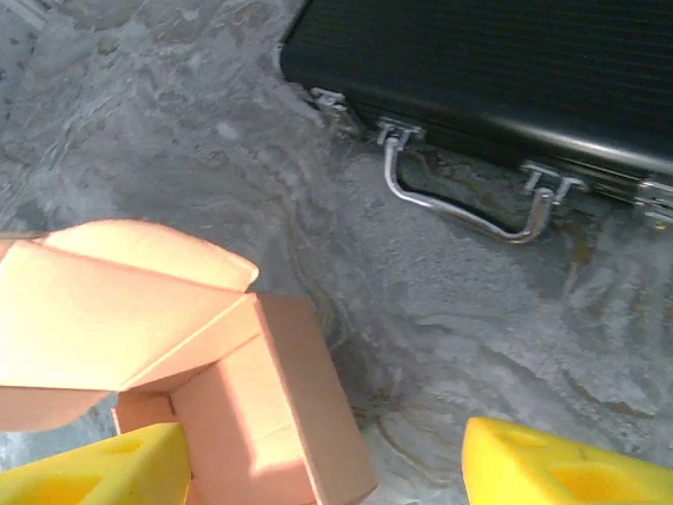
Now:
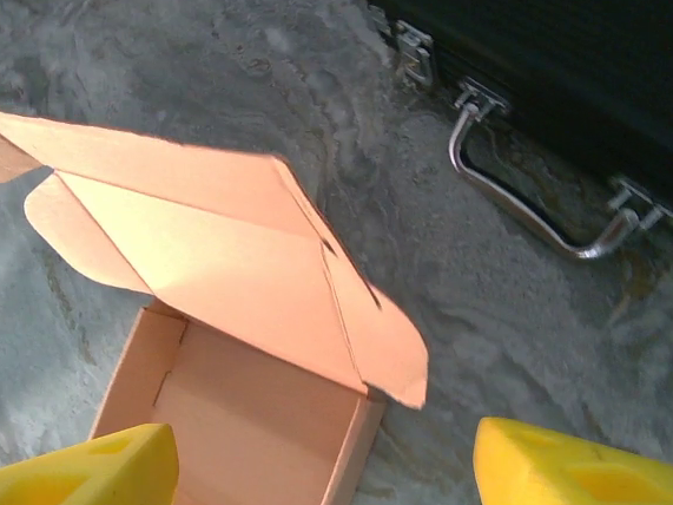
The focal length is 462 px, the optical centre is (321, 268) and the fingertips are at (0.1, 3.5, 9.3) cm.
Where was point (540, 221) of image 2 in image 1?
[479, 219]
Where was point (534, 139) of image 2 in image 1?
[455, 152]
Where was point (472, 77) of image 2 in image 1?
[385, 116]
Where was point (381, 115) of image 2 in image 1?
[325, 168]
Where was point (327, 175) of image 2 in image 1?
[292, 232]
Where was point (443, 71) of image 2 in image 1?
[365, 118]
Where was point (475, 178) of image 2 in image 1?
[414, 198]
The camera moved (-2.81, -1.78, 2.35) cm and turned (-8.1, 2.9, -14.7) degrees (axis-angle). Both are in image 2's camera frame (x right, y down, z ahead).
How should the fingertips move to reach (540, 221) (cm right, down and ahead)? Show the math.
Match in image 1: (479, 219)
Lens distortion: small
With the camera's turn undone = (479, 219) rotated by (8.1, -2.9, 14.7) degrees = (472, 193)
Disparity in x = 472 − 540 = -68 px
Pixels from centre = 472 − 321 = 151 px
Depth = (focal length × move right − pixels from centre × move ahead) / disparity = (462 × (-2.81) − 151 × 2.35) / (-68) = (-1298.22 − 354.85) / (-68) = -1653.07 / (-68) = 24.3 cm
Right of the camera = (x − centre x) × depth / focal length = (540 − 321) × 24.3 / 462 = 11.5 cm
Down from the camera = (y − centre y) × depth / focal length = (221 − 268) × 24.3 / 462 = -2.5 cm
Offset = (right, down, depth) − fingertips = (11.5, -2.5, 24.3) − (0.1, 3.5, 9.3) = (11.4, -6.0, 15.0) cm
Would the fingertips close on that exact spot? no
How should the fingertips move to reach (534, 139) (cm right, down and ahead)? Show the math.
Match in image 1: (455, 152)
Lens distortion: small
With the camera's turn undone = (455, 152) rotated by (8.1, -2.9, 14.7) degrees = (469, 119)
Disparity in x = 469 − 534 = -65 px
Pixels from centre = 469 − 321 = 148 px
Depth = (focal length × move right − pixels from centre × move ahead) / disparity = (462 × (-2.81) − 148 × 2.35) / (-65) = (-1298.22 − 347.8) / (-65) = -1646.02 / (-65) = 25.3 cm
Right of the camera = (x − centre x) × depth / focal length = (534 − 321) × 25.3 / 462 = 11.7 cm
Down from the camera = (y − centre y) × depth / focal length = (139 − 268) × 25.3 / 462 = -7.1 cm
Offset = (right, down, depth) − fingertips = (11.7, -7.1, 25.3) − (0.1, 3.5, 9.3) = (11.6, -10.6, 16.0) cm
Would the fingertips close on that exact spot? no
